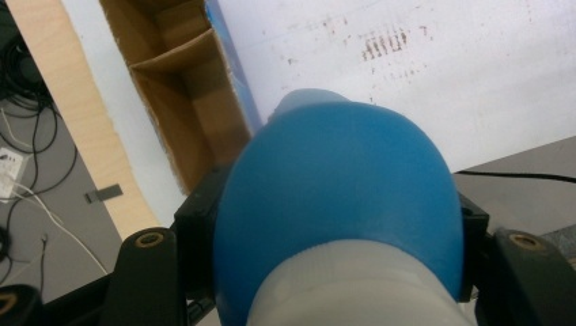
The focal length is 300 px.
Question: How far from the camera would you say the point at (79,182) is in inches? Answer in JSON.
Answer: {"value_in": 46.0}

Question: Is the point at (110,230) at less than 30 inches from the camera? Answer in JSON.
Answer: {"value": false}

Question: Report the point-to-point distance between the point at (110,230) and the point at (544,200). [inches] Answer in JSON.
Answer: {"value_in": 69.6}

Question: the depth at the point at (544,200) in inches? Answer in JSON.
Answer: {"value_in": 46.2}

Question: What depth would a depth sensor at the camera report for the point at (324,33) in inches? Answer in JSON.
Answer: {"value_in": 17.8}

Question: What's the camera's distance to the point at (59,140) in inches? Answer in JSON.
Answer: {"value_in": 44.5}

